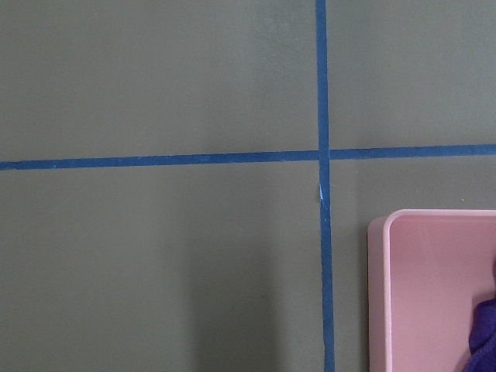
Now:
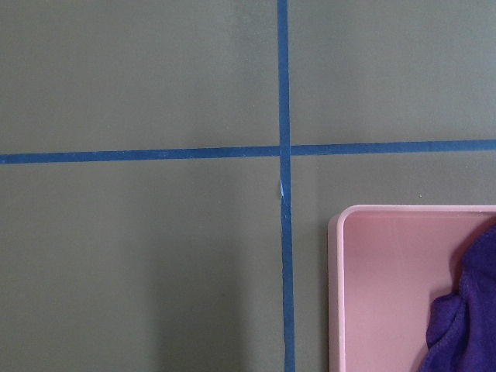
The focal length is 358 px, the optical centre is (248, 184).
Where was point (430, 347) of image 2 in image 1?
[473, 352]
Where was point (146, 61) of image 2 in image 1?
[189, 69]
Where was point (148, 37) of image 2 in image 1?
[190, 46]
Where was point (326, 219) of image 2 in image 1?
[366, 223]
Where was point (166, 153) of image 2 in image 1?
[207, 158]
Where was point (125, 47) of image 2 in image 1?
[168, 56]
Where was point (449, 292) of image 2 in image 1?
[493, 297]
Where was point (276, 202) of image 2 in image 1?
[315, 206]
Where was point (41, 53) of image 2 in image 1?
[89, 64]
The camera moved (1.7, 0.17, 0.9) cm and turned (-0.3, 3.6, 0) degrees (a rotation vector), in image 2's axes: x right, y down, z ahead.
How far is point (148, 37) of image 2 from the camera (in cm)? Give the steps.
In image 1: (190, 46)
Lens distortion: small
With the camera's turn undone = (190, 46) rotated by (0.3, -3.6, 0) degrees = (167, 42)
Parallax in x = 167 - 148 = 19 px
Pixels from centre = 167 - 248 = -81 px
Depth = (focal length * move right - pixels from centre * move ahead) / parallax = (358 * 1.7 - (-81) * 0.9) / 19 = (608.6 - (-72.9)) / 19 = 681.5 / 19 = 35.9 cm
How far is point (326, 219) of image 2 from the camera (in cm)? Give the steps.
In image 1: (366, 223)
Lens distortion: small
With the camera's turn undone = (366, 223) rotated by (0.3, -3.6, 0) degrees = (341, 220)
Parallax in x = 341 - 326 = 15 px
Pixels from centre = 341 - 248 = 93 px
Depth = (focal length * move right - pixels from centre * move ahead) / parallax = (358 * 1.7 - 93 * 0.9) / 15 = (608.6 - 83.7) / 15 = 524.9 / 15 = 35.0 cm
